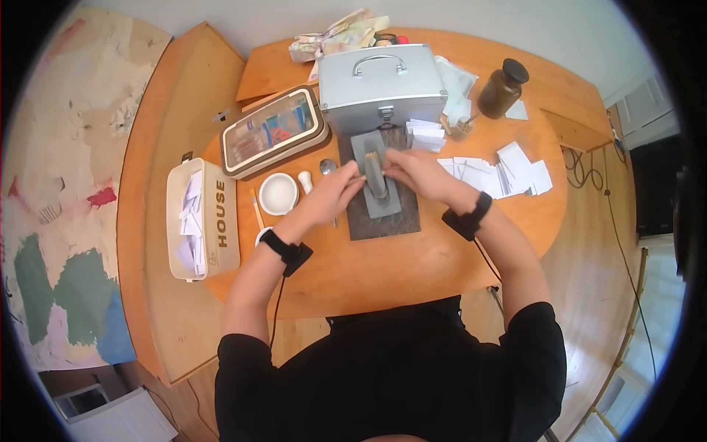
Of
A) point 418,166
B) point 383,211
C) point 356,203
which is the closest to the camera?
point 418,166

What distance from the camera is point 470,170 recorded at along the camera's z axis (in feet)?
1.420

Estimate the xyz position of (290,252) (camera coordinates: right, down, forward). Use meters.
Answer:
(-0.105, 0.054, 0.420)

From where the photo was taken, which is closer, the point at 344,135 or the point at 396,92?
the point at 396,92

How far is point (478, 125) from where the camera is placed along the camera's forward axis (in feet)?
1.493

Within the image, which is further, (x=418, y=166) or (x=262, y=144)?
(x=262, y=144)

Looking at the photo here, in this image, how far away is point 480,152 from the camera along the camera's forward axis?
0.460 metres

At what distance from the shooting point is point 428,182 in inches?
12.61

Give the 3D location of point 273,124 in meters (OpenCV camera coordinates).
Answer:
(-0.173, -0.238, 0.488)

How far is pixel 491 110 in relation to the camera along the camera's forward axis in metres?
0.431

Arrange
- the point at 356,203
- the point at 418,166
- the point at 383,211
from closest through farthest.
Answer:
1. the point at 418,166
2. the point at 383,211
3. the point at 356,203

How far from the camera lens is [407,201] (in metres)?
0.448

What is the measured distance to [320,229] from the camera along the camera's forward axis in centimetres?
51.6

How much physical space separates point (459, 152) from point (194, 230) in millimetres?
704

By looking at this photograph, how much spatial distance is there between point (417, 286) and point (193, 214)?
0.562 metres

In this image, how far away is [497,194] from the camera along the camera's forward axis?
1.447 ft

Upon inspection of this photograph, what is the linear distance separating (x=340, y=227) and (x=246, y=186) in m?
0.285

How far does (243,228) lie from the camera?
56.4 centimetres

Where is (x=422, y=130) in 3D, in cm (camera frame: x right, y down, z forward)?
(15.7, -19.1, 41.9)

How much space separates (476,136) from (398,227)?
306 millimetres

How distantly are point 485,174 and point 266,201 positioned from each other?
0.497m

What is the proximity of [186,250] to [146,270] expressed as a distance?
255 millimetres
